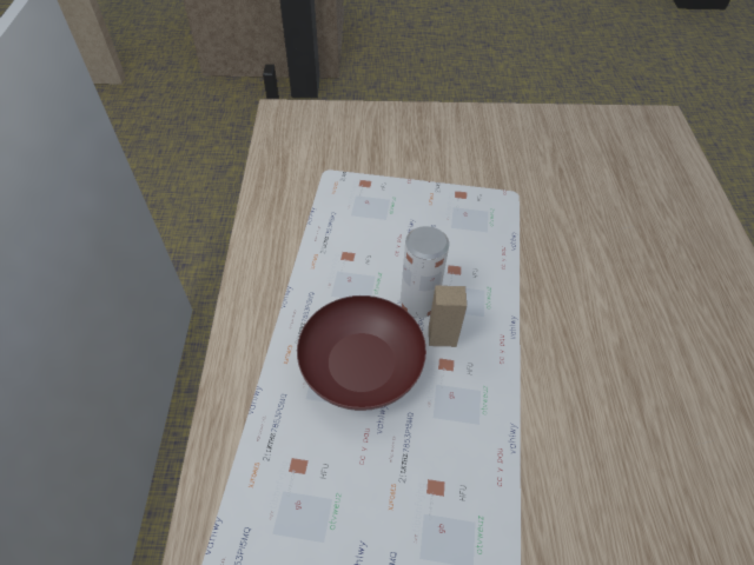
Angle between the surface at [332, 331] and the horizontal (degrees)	27
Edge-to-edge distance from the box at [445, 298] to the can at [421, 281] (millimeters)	14
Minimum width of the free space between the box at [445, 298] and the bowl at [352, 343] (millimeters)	12
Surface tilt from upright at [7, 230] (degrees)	0
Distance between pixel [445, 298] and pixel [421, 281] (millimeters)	44
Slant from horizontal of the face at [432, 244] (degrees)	0
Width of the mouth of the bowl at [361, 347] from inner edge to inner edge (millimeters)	157
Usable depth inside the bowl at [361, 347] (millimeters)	35
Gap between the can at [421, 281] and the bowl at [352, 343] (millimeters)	16
